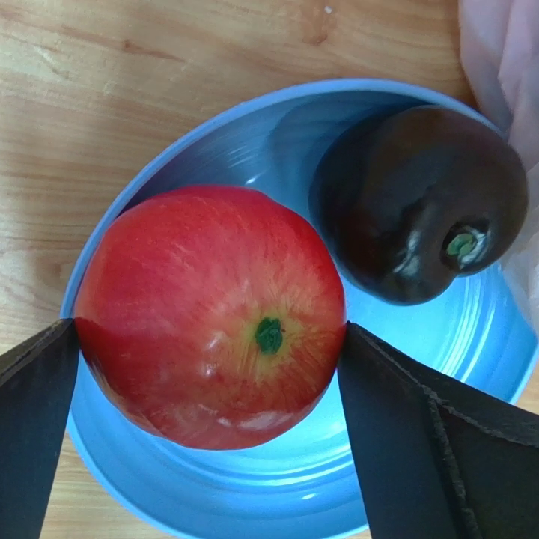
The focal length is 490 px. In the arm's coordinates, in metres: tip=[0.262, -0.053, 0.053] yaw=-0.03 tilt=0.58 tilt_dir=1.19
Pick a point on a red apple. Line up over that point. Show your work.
Red apple: pixel (209, 314)
Spot straight below the gripper: (208, 335)
Error right in the picture ≈ -0.006 m
Error up in the picture ≈ 0.020 m
Picture right, in the arm's axes = (cos(yaw), sin(yaw)) = (cos(-0.03), sin(-0.03)) = (1.000, -0.030)
Picture up, in the arm's axes = (-sin(yaw), cos(yaw)) = (0.030, 1.000)
Move = error right × picture right + error up × picture up = -0.006 × (1.000, -0.030) + 0.020 × (0.030, 1.000) = (-0.005, 0.020) m
Target = tip + move = (0.262, -0.053) + (-0.005, 0.020) = (0.257, -0.033) m
Length of the move = √((-0.005)² + 0.020²) = 0.021 m
Lined up before the move (within 0.02 m)? 0.021 ≥ 0.02, so no
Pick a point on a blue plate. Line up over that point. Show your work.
Blue plate: pixel (314, 460)
Spot straight below the gripper: (208, 335)
Error right in the picture ≈ 0.063 m
Error up in the picture ≈ -0.095 m
Picture right, in the arm's axes = (cos(yaw), sin(yaw)) = (cos(-0.03), sin(-0.03)) = (1.000, -0.030)
Picture up, in the arm's axes = (-sin(yaw), cos(yaw)) = (0.030, 1.000)
Move = error right × picture right + error up × picture up = 0.063 × (1.000, -0.030) + (-0.095) × (0.030, 1.000) = (0.060, -0.097) m
Target = tip + move = (0.262, -0.053) + (0.060, -0.097) = (0.322, -0.150) m
Length of the move = √(0.060² + (-0.097)²) = 0.114 m
Lined up before the move (within 0.02 m)? 0.114 ≥ 0.02, so no
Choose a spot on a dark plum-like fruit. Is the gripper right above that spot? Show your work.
Dark plum-like fruit: pixel (416, 202)
Spot straight below the gripper: (208, 335)
Error right in the picture ≈ 0.056 m
Error up in the picture ≈ 0.042 m
Picture right, in the arm's axes = (cos(yaw), sin(yaw)) = (cos(-0.03), sin(-0.03)) = (1.000, -0.030)
Picture up, in the arm's axes = (-sin(yaw), cos(yaw)) = (0.030, 1.000)
Move = error right × picture right + error up × picture up = 0.056 × (1.000, -0.030) + 0.042 × (0.030, 1.000) = (0.057, 0.040) m
Target = tip + move = (0.262, -0.053) + (0.057, 0.040) = (0.319, -0.013) m
Length of the move = √(0.057² + 0.040²) = 0.070 m
Lined up (within 0.02 m)? 0.070 ≥ 0.02, so no
